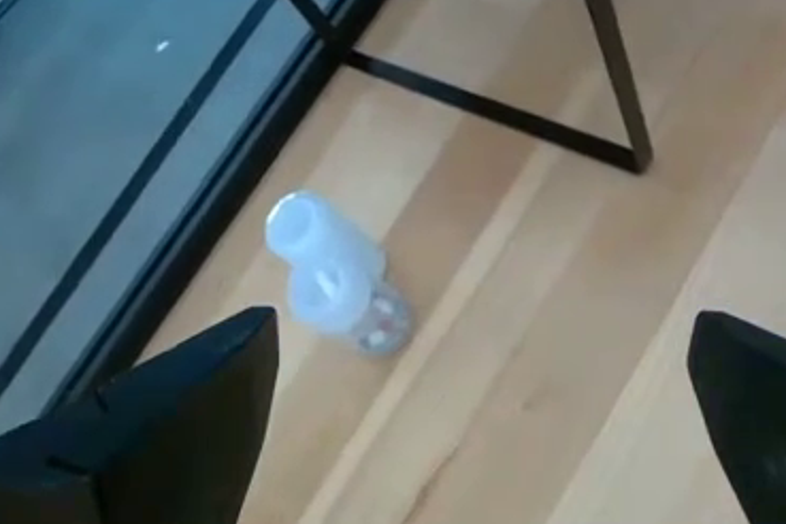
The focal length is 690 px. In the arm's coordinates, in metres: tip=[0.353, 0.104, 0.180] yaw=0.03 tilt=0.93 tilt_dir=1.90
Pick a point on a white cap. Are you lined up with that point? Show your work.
White cap: at (326, 286)
Where the gripper would land if lowered straight down: (632, 511)
Gap right in the picture ≈ -0.104 m
Gap up in the picture ≈ 0.087 m
Picture right, in the arm's axes = (cos(yaw), sin(yaw)) = (cos(0.03), sin(0.03)) = (1.000, 0.030)
Picture up, in the arm's axes = (-sin(yaw), cos(yaw)) = (-0.030, 1.000)
Move = gap right · picture right + gap up · picture up = -0.104 · (1.000, 0.030) + 0.087 · (-0.030, 1.000) = (-0.107, 0.084) m
Target = tip + move = (0.353, 0.104) + (-0.107, 0.084) = (0.246, 0.188) m
Distance to move = √((-0.107)² + 0.084²) = 0.136 m
Lined up (within 0.02 m)? 0.136 ≥ 0.02, so no
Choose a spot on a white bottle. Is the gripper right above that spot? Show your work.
White bottle: at (314, 235)
Where the gripper would land if lowered straight down: (632, 511)
Gap right in the picture ≈ -0.112 m
Gap up in the picture ≈ 0.112 m
Picture right, in the arm's axes = (cos(yaw), sin(yaw)) = (cos(0.03), sin(0.03)) = (1.000, 0.030)
Picture up, in the arm's axes = (-sin(yaw), cos(yaw)) = (-0.030, 1.000)
Move = gap right · picture right + gap up · picture up = -0.112 · (1.000, 0.030) + 0.112 · (-0.030, 1.000) = (-0.115, 0.109) m
Target = tip + move = (0.353, 0.104) + (-0.115, 0.109) = (0.238, 0.213) m
Distance to move = √((-0.115)² + 0.109²) = 0.158 m
Lined up (within 0.02 m)? 0.158 ≥ 0.02, so no
